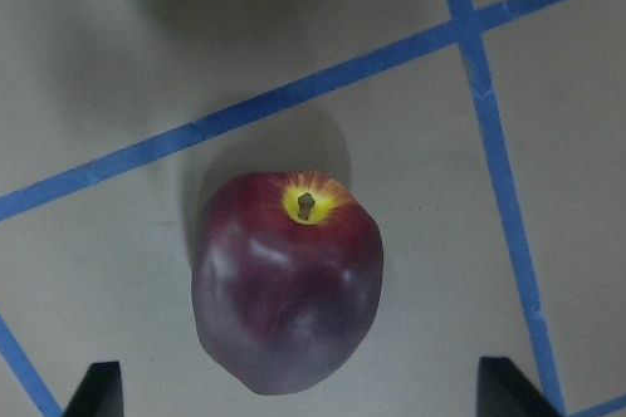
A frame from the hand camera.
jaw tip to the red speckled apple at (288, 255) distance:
5.3cm
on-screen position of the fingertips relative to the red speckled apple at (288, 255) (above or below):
below
